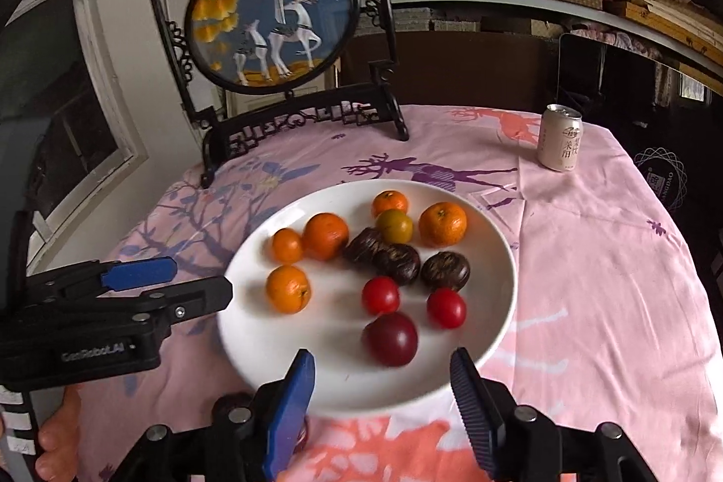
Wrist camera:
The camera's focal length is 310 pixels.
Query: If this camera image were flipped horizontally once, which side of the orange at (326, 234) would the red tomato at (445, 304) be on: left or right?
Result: left
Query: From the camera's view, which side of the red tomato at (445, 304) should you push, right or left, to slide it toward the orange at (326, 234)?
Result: right
